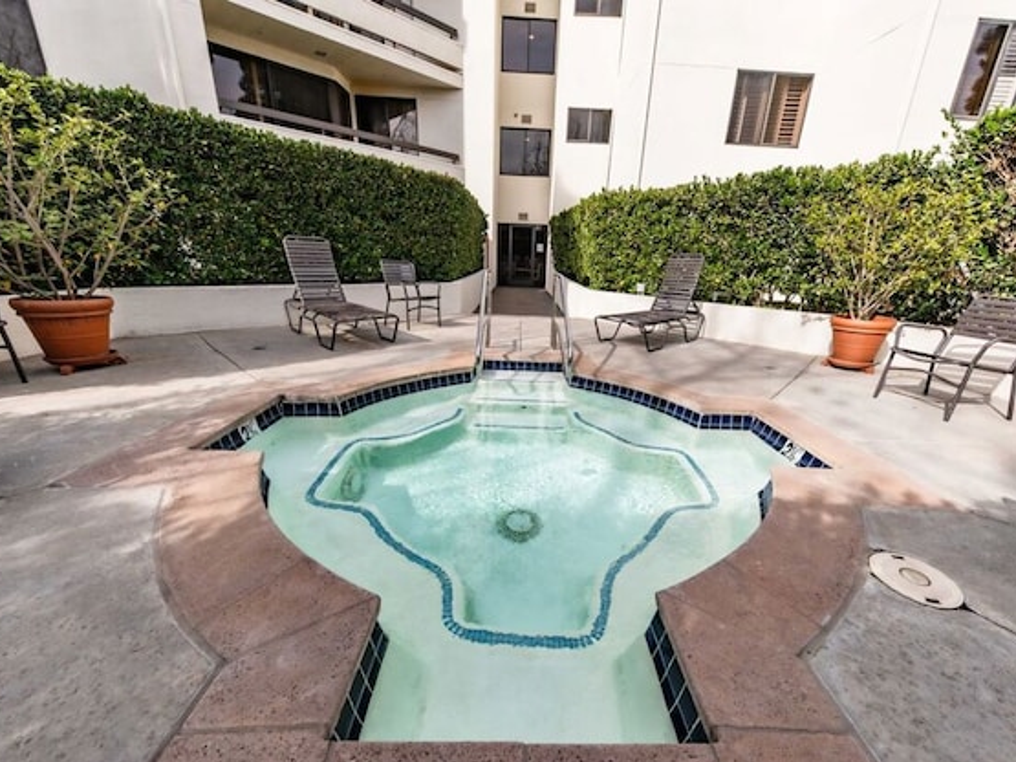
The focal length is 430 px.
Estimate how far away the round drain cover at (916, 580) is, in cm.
172.1
